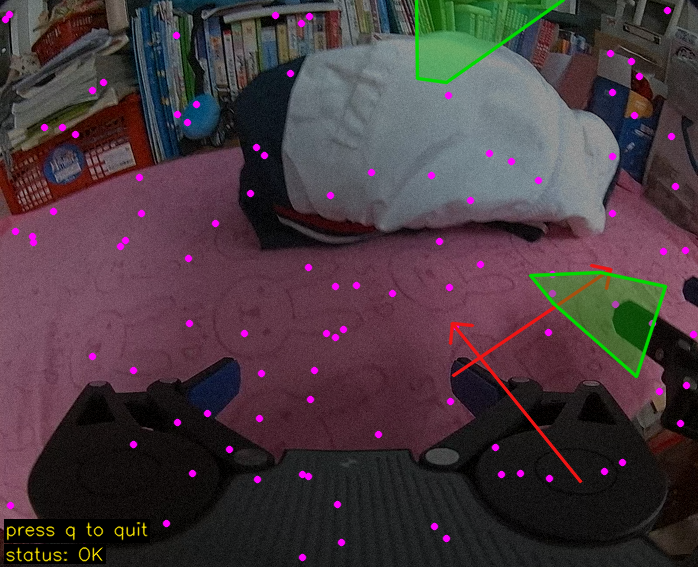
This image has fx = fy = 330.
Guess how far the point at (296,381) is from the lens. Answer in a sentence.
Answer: Measured from the camera, the point at (296,381) is 16.4 centimeters away.
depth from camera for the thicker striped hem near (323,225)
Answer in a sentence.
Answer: In camera coordinates, the thicker striped hem near (323,225) has a depth of 23.1 centimeters.
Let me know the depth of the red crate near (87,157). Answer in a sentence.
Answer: From the viewpoint of this photo, the red crate near (87,157) is 42.4 centimeters away.
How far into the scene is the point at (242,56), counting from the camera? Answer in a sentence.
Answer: Relative to the camera, the point at (242,56) sits at a depth of 44.8 centimeters.
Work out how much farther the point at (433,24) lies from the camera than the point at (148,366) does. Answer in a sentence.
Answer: The distance from the camera to the point at (433,24) exceeds that to the point at (148,366) by 31.7 centimeters.
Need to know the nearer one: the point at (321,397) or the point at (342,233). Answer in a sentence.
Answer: Of the point at (342,233) and the point at (321,397), the one nearer the lens is the point at (321,397).
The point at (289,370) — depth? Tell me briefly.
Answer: The point at (289,370) is at a depth of 16.9 centimeters.
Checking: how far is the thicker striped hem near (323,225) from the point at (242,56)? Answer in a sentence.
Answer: The thicker striped hem near (323,225) and the point at (242,56) sit about 44.7 centimeters from each other.
